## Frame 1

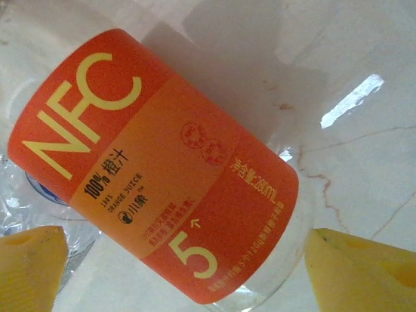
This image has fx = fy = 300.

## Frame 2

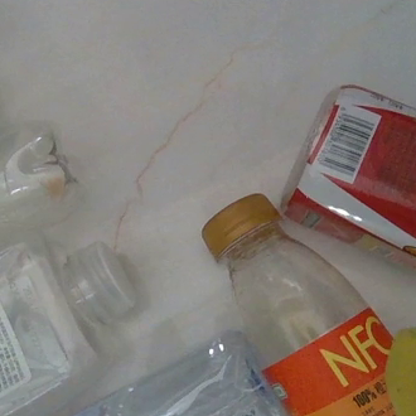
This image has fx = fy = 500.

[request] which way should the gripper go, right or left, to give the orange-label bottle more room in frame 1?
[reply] right
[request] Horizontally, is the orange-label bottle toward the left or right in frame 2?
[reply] right
